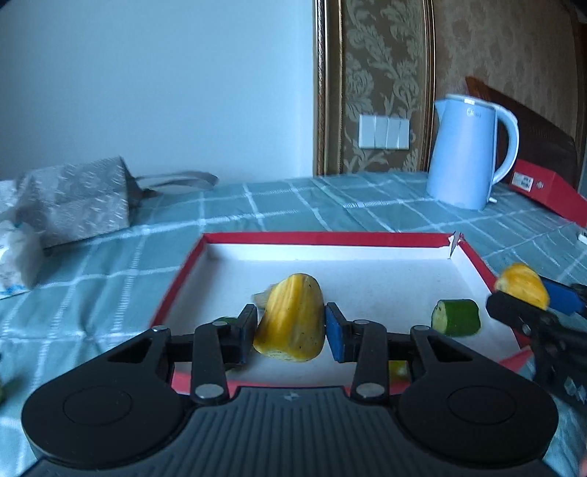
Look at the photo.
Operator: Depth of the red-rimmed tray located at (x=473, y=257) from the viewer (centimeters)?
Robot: Roughly 26.8cm.
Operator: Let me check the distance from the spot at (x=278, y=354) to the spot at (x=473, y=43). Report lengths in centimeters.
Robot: Roughly 123.8cm.
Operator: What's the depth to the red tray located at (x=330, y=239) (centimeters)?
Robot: Roughly 31.4cm.
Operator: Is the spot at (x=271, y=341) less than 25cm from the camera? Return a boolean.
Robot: True
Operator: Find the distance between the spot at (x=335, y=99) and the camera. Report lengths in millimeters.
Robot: Roughly 606mm.
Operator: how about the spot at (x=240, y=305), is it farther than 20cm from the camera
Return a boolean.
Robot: True
